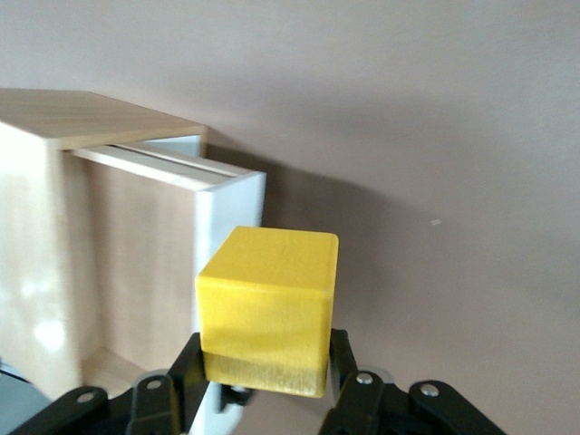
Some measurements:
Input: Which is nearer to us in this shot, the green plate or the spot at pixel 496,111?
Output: Not in view.
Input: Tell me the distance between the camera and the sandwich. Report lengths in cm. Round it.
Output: Not visible.
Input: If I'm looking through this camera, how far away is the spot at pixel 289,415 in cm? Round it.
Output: 54 centimetres.
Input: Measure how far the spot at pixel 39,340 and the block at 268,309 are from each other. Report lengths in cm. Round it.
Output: 39 centimetres.
